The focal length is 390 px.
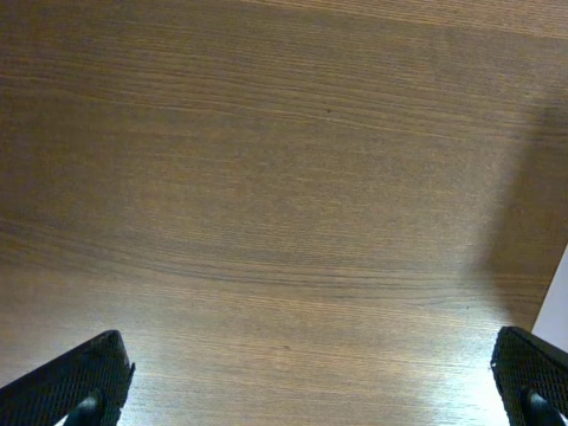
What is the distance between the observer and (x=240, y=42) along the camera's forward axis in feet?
1.213

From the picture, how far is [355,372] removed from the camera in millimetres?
390

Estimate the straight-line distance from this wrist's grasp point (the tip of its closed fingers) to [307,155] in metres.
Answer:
0.294

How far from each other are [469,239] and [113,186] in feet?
1.171

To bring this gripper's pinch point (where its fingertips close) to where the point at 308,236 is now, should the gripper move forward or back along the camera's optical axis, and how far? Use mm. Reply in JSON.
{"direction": "forward", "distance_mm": 286}

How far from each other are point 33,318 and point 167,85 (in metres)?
0.275

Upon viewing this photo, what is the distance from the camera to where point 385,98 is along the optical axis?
362 mm

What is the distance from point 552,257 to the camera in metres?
0.361

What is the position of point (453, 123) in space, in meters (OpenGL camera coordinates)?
(0.164, 0.087, -0.358)

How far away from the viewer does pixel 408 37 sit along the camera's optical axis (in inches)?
13.98

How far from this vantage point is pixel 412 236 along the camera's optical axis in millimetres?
372

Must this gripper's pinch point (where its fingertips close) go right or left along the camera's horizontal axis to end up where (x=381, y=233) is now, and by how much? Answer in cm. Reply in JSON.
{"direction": "right", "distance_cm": 9.0}

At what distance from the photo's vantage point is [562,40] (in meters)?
0.342

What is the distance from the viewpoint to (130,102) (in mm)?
385

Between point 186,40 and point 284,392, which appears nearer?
point 186,40

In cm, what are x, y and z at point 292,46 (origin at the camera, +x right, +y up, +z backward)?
(0.9, 15.8, -36.6)

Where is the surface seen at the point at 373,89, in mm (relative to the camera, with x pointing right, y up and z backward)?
(86, 119, -363)

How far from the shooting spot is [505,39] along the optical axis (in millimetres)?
347

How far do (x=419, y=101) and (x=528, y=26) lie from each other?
12.5cm

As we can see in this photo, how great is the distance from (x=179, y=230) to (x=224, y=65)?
0.166 meters

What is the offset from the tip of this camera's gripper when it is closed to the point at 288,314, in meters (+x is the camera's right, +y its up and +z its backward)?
(-0.003, -0.068, -0.295)

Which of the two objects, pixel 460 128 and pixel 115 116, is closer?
pixel 460 128

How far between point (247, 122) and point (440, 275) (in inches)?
9.57

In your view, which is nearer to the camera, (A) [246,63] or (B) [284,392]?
(A) [246,63]

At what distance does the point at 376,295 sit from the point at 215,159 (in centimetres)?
20.9
